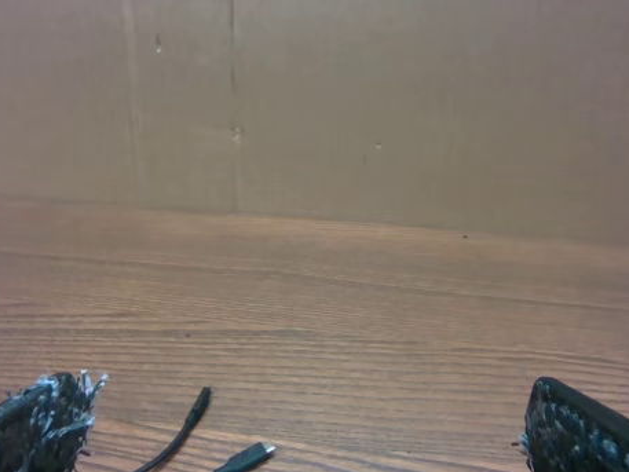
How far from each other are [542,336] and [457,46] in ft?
1.130

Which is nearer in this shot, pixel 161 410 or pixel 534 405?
pixel 534 405

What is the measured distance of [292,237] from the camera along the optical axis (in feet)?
1.927

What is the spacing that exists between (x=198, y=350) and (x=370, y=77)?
0.384 metres

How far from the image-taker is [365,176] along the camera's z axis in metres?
0.611

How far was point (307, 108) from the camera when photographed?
0.582 meters

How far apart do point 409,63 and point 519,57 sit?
0.423 ft

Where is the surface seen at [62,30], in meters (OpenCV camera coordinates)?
(-0.329, -0.268, 0.575)

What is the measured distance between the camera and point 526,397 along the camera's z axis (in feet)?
1.136

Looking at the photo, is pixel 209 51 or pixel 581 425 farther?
pixel 209 51

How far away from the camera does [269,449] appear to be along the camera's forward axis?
0.292 meters

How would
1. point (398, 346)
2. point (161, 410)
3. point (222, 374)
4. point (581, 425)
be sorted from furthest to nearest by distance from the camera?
point (398, 346), point (222, 374), point (161, 410), point (581, 425)

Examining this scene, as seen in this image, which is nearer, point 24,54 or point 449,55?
point 449,55

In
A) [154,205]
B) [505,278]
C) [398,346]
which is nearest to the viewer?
[398,346]

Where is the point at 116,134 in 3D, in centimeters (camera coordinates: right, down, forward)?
(-27.9, -14.4, 62.5)

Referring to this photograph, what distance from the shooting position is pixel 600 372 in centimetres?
37.3

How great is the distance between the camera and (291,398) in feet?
1.109

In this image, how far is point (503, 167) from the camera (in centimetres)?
58.5

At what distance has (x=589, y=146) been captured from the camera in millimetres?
562

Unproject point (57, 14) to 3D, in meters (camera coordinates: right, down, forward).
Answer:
(-0.332, -0.286, 0.568)

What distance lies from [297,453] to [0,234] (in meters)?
0.496

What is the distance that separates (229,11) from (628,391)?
56.8cm

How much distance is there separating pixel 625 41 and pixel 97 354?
0.645 m
